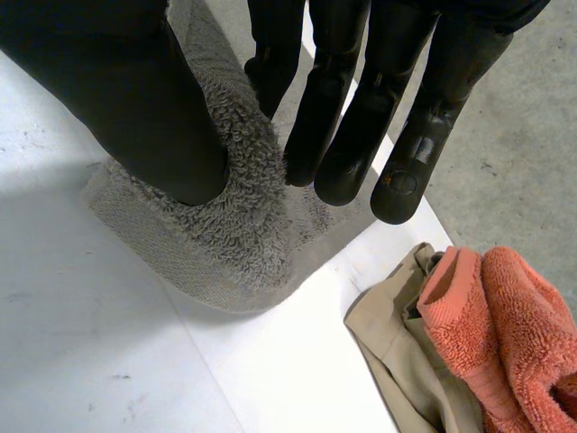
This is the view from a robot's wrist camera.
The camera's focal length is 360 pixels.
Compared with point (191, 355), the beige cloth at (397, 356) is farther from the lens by 8 cm.
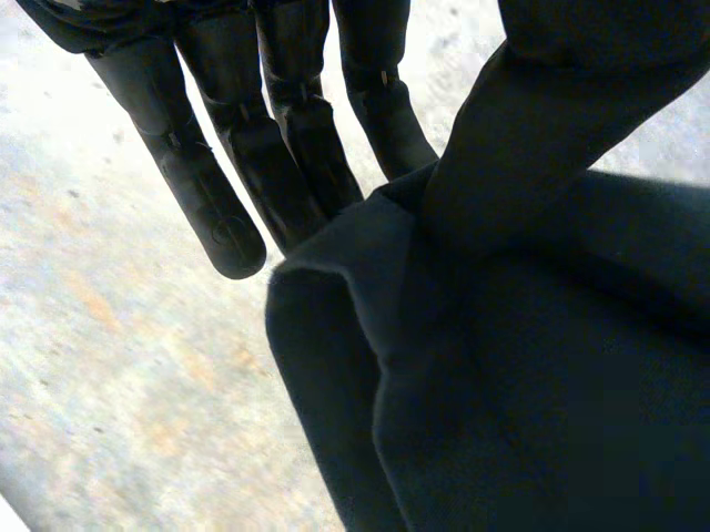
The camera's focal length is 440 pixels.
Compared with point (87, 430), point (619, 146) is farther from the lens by 15 cm.
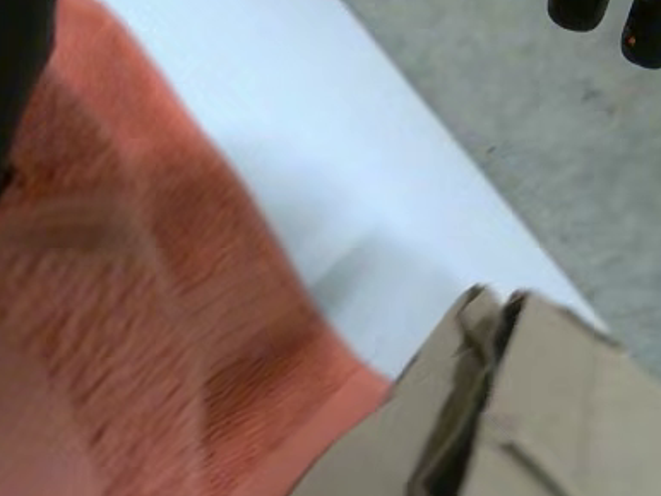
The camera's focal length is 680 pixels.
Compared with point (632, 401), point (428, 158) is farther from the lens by 21 cm.
